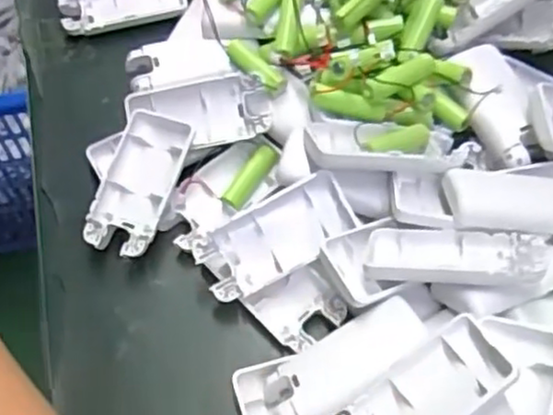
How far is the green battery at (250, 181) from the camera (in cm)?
46.4
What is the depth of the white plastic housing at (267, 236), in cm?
42.2
